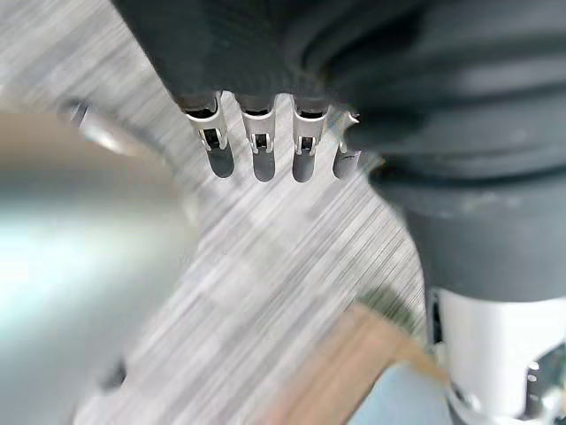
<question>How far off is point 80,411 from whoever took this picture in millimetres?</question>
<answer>525</answer>
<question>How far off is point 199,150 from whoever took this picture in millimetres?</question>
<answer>534</answer>
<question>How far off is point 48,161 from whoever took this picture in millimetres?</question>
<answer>123</answer>
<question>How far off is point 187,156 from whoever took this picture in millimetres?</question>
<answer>527</answer>
